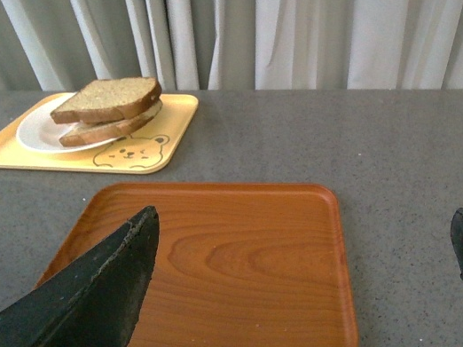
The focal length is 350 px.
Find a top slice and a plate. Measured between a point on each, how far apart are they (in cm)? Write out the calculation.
Top slice: at (107, 100), depth ≈ 52.5 cm
Plate: at (38, 133), depth ≈ 56.9 cm
Offset across the image ≈ 14.3 cm
Depth offset = 56.9 - 52.5 = 4.4 cm
Total distance = √(offset across the image² + depth offset²) = √(14.3² + 4.4²) = 15.0 cm
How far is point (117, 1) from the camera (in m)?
0.650
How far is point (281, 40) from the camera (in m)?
0.642
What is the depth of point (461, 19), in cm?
61.7
